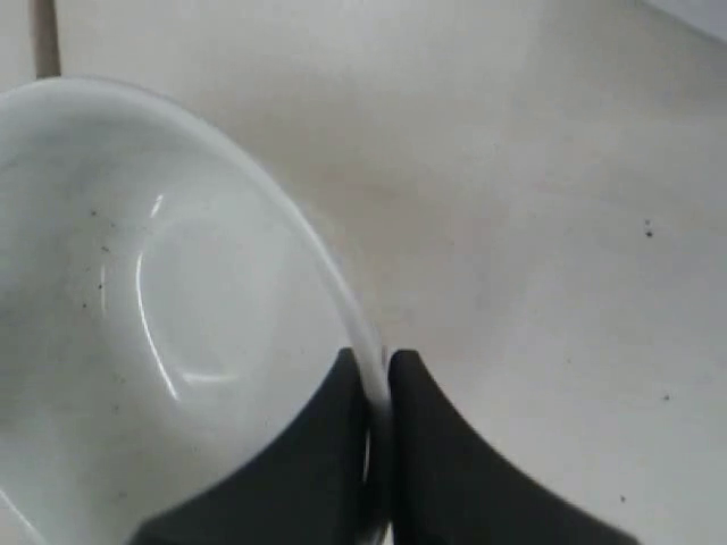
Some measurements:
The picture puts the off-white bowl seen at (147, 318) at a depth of 174 millimeters.
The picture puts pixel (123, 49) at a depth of 186 millimeters.
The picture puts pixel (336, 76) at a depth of 173 millimeters.
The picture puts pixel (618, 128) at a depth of 160 millimeters.
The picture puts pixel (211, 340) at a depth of 174 millimeters.
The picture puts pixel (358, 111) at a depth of 175 millimeters.
